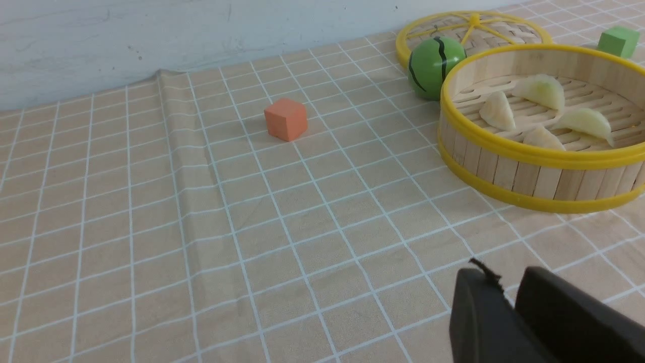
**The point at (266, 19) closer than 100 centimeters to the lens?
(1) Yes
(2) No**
1

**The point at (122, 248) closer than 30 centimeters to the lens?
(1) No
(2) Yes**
1

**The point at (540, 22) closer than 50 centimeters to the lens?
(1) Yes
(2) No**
2

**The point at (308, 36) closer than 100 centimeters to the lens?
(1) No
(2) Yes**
2

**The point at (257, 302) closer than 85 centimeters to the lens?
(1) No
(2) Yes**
2

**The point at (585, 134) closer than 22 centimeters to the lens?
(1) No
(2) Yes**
1

